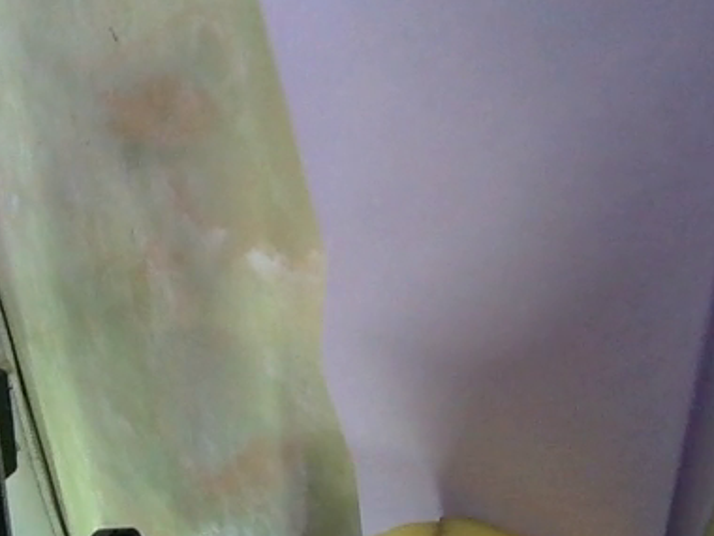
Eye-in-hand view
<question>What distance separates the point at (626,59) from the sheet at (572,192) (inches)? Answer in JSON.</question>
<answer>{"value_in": 0.5}</answer>
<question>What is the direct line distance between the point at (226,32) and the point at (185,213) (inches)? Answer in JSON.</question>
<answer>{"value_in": 1.9}</answer>
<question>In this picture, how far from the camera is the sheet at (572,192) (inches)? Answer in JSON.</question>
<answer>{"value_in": 2.7}</answer>
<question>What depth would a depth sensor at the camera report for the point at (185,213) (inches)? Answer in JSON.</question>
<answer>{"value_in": 6.4}</answer>
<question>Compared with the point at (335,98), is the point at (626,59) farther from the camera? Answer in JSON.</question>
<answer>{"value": false}</answer>
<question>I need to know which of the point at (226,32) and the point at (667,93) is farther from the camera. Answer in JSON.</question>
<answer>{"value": "point at (226,32)"}</answer>
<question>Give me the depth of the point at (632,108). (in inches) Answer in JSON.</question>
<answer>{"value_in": 2.4}</answer>
